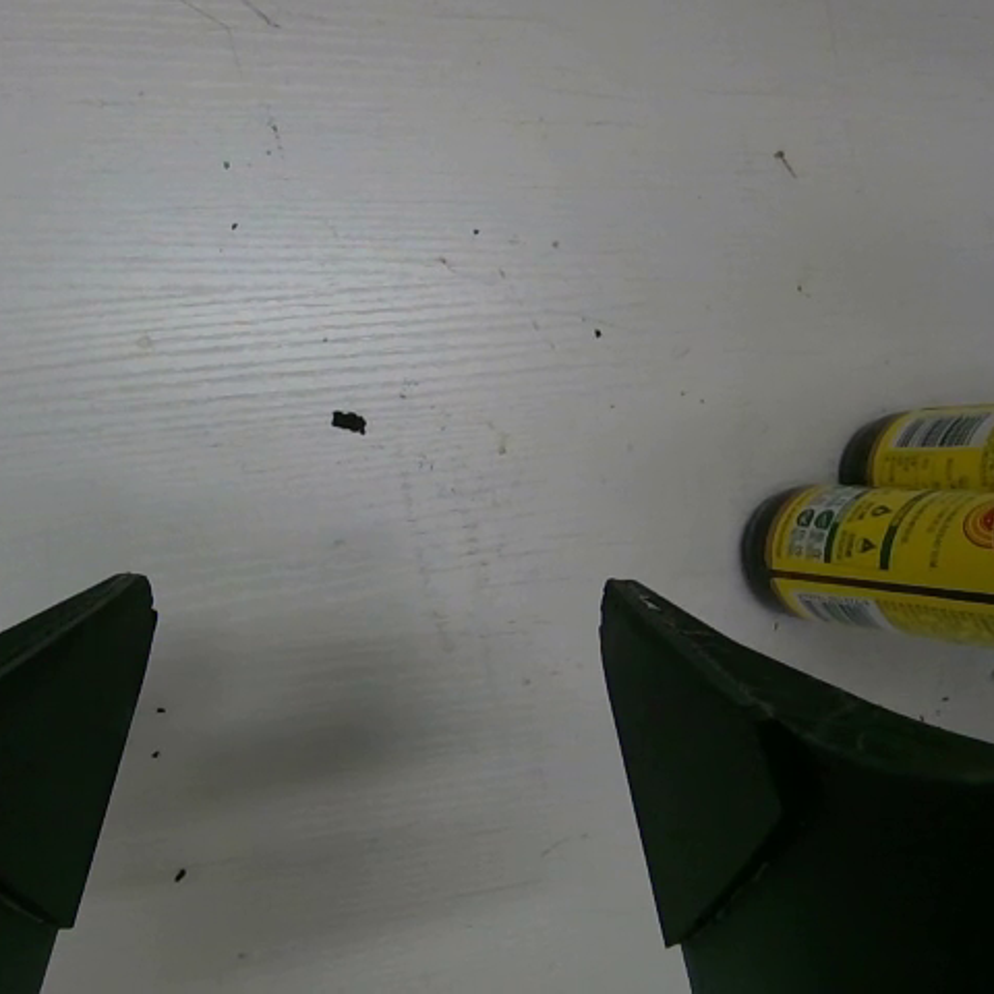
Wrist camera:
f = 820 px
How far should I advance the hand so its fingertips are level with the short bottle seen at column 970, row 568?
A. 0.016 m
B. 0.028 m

B.

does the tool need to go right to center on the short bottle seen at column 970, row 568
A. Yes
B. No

A.

